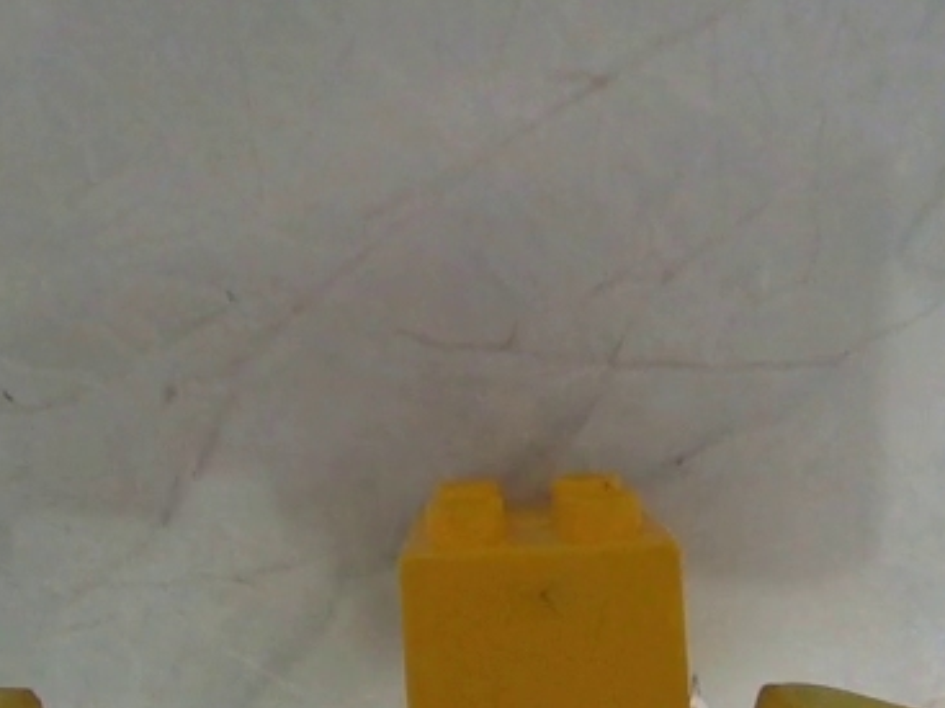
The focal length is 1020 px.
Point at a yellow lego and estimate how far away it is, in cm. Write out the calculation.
Pixel: (542, 614)
Opposite edges: (408, 690), (686, 674)
Apparent size = √((686 − 408)² + (690 − 674)²) = 278 px
True size ≈ 3.1 cm
Depth = focal length × true size ÷ apparent size = 1020 × 3.1 ÷ 278 = 11.4 cm
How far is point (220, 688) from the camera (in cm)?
14.8
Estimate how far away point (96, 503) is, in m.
0.150
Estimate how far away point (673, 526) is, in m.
0.142
